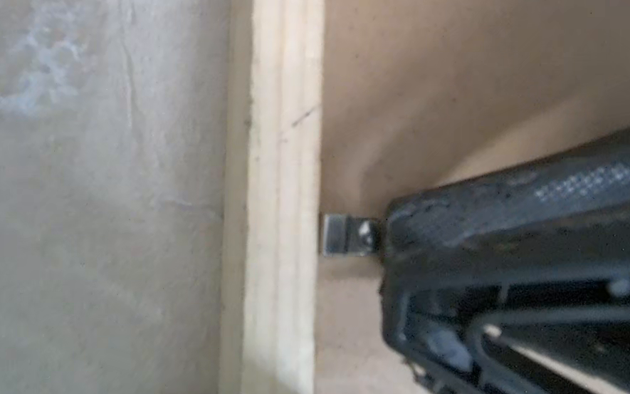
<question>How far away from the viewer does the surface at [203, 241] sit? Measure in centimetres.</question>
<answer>About 9.8cm</answer>
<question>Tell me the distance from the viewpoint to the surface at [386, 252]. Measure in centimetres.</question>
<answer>About 10.3cm</answer>
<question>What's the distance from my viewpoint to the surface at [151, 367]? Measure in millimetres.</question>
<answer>About 96mm</answer>
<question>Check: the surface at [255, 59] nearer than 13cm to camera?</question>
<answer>Yes</answer>
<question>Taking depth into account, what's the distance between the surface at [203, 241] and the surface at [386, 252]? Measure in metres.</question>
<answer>About 0.038m</answer>
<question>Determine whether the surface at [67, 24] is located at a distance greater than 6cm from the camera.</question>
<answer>Yes</answer>
